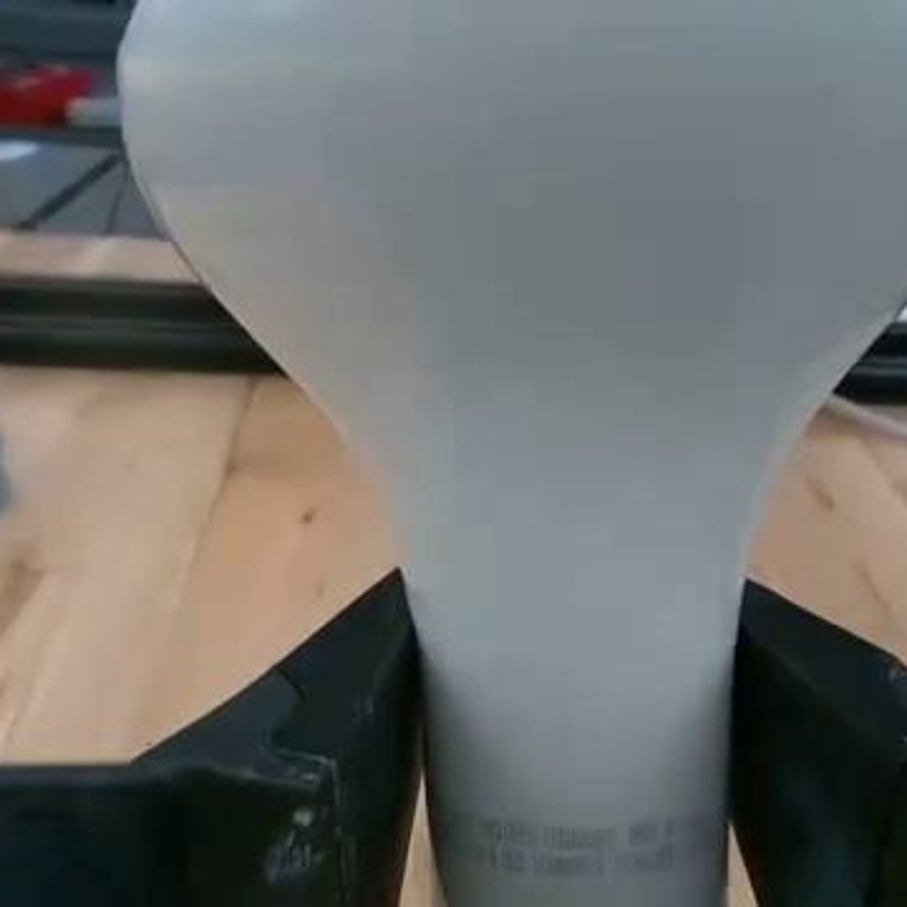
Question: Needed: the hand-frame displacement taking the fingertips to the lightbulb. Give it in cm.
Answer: 0.5 centimeters left / 5.2 centimeters up / 3.2 centimeters back

